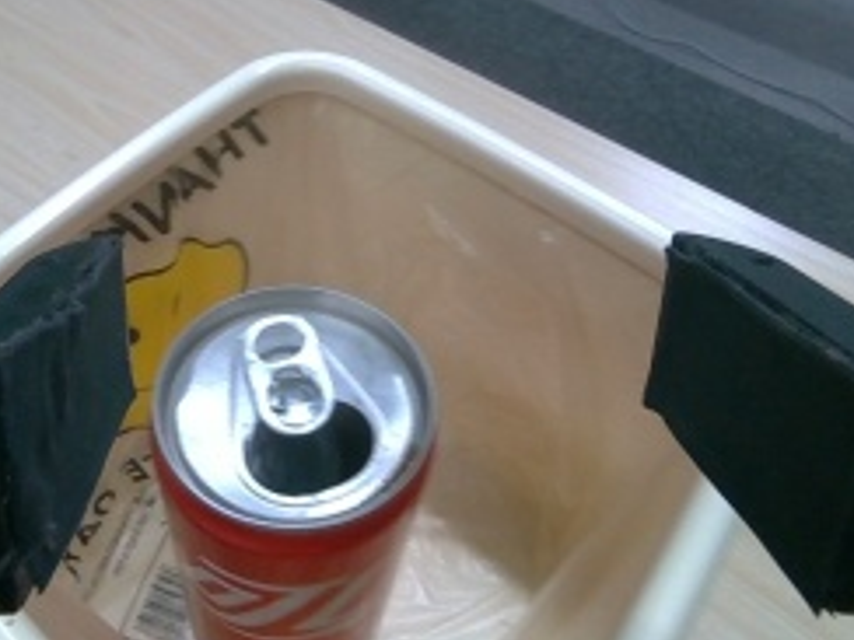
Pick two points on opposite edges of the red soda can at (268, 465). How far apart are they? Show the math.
Actual size ≈ 5.0 cm
Edges: (155, 465), (428, 465)
Apparent size = 428 − 155 = 273 px
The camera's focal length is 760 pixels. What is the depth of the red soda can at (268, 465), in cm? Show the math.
Distance from the camera = focal length × actual size / apparent size = 760 × 5.0 / 273 = 13.9 cm
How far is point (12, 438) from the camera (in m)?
0.067
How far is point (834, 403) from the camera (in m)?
0.069
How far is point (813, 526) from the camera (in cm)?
7.2
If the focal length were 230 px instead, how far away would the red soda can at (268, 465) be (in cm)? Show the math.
Distance from the camera = focal length × actual size / apparent size = 230 × 5.0 / 273 = 4.2 cm
